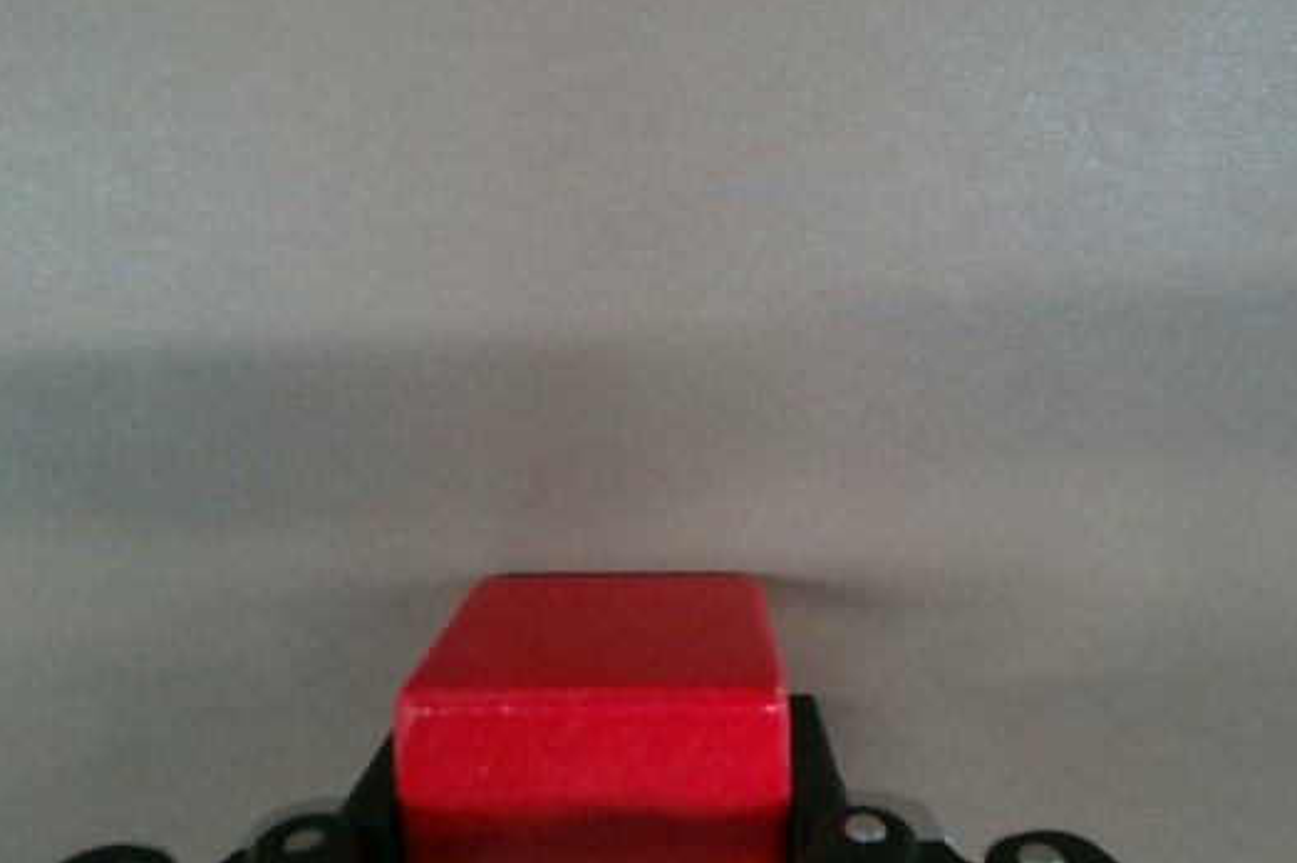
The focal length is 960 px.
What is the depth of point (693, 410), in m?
0.16
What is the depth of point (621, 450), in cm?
16.3
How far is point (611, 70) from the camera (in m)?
0.16
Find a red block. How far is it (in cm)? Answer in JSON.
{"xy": [593, 722], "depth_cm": 12.0}
